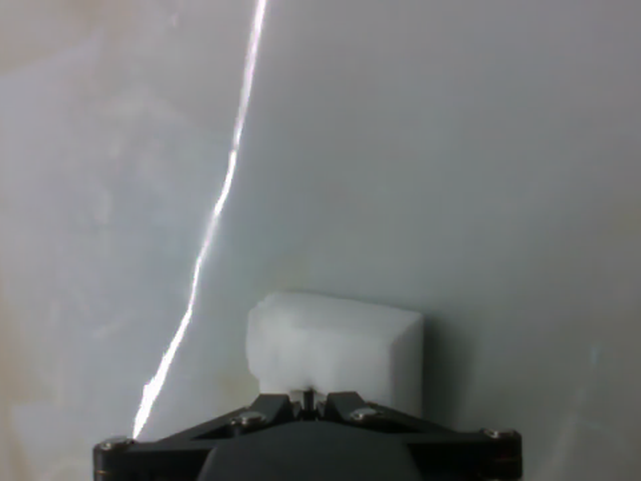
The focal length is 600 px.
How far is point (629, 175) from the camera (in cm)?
20.3
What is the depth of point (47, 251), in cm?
31.3
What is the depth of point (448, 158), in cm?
22.5
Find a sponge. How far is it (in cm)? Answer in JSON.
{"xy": [330, 345], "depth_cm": 22.8}
